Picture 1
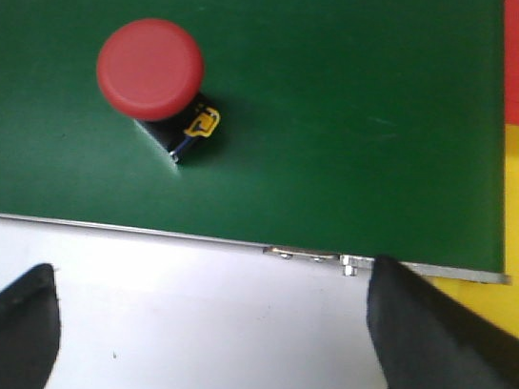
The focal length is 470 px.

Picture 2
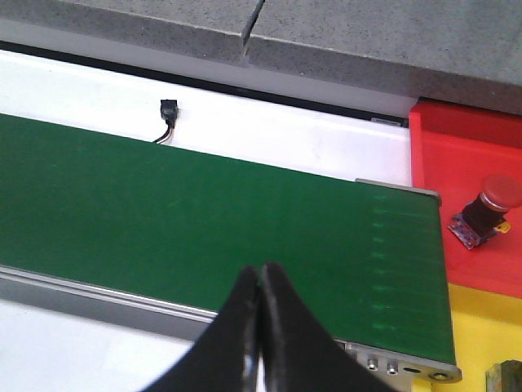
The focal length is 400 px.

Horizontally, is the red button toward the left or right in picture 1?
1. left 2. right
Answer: 1
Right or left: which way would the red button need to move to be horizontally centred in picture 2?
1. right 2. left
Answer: 2
